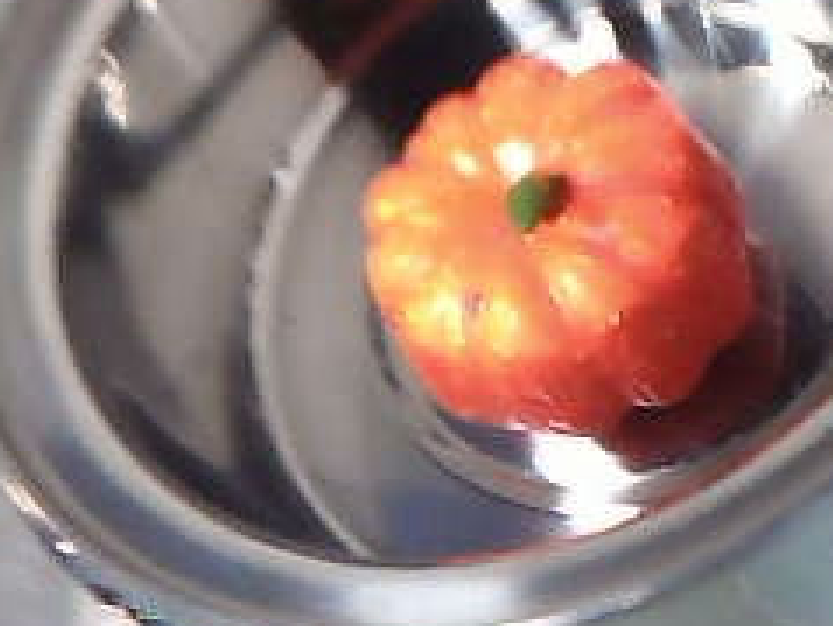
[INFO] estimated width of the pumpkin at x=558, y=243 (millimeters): 72
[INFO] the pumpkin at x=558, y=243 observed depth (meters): 0.30
